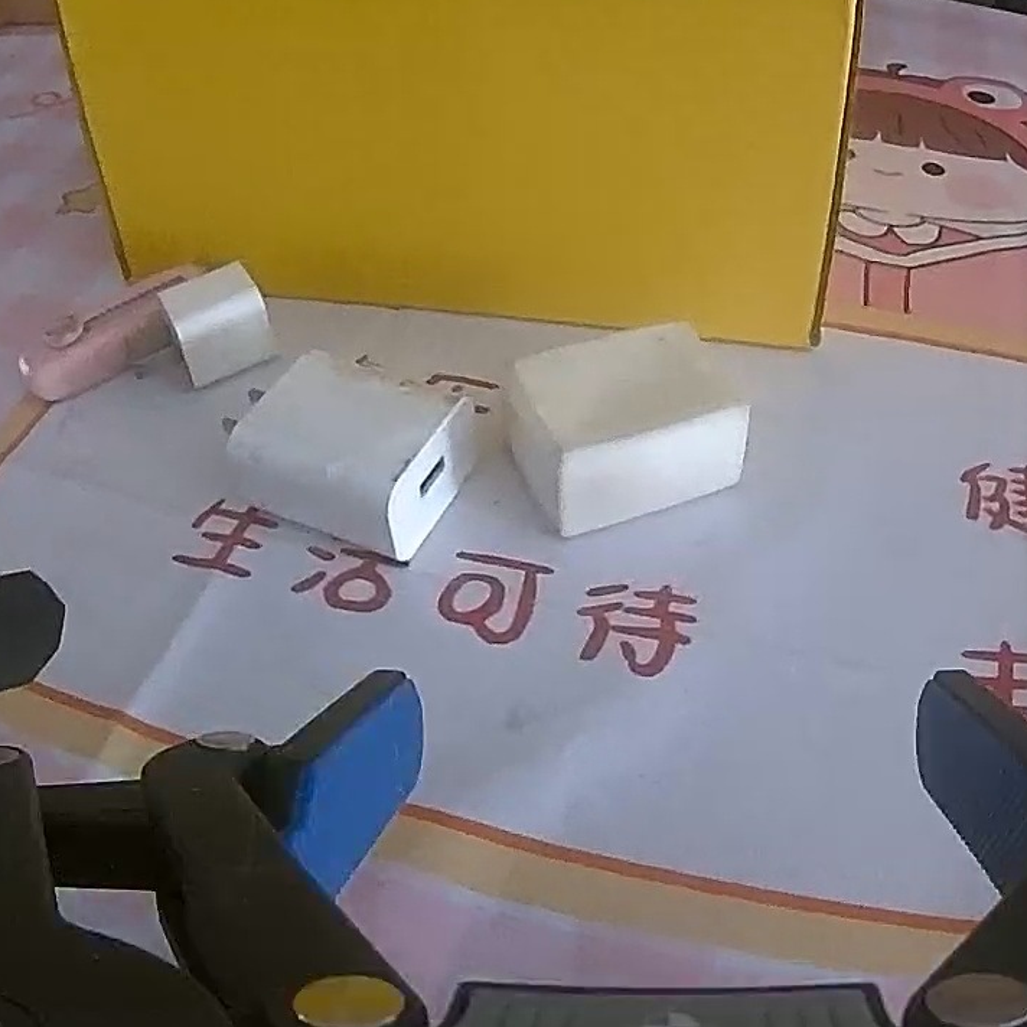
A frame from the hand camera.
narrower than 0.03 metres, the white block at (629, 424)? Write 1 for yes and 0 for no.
0
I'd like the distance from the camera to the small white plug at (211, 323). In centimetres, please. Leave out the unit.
30
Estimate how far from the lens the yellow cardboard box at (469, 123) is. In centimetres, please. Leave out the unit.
29
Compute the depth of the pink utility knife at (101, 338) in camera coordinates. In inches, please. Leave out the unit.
12
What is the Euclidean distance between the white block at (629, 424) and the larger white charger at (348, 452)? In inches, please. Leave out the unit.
3
